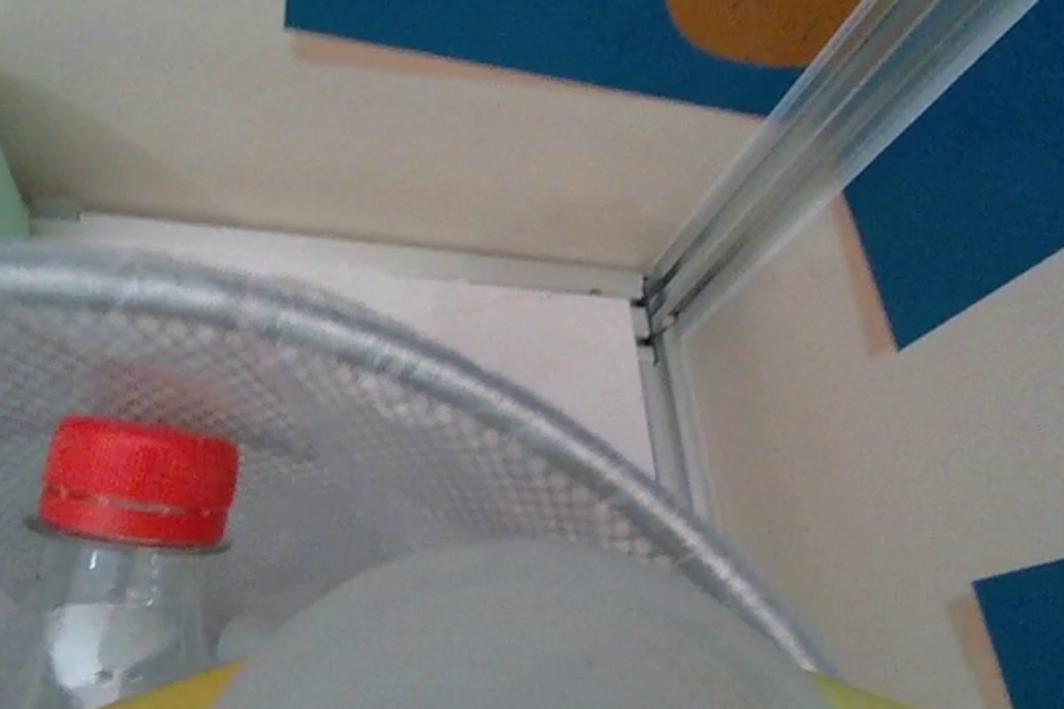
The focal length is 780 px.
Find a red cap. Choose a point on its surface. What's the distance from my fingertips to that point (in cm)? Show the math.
Where the fingertips would meet: at (504, 676), depth ≈ 9.4 cm
Red cap: at (131, 482), depth ≈ 12.2 cm
Ahead = object depth − fingertip depth = 12.2 − 9.4 = 2.8 cm
Right of the fingertips ≈ -5.9 cm
Down from the fingertips ≈ -2.0 cm
Total distance = √(ahead² + right² + down²) = √(2.8² + (-5.9)² + (-2.0)²) = 6.8 cm
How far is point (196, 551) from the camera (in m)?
0.130
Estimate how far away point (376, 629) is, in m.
0.063
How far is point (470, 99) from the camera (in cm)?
39.1
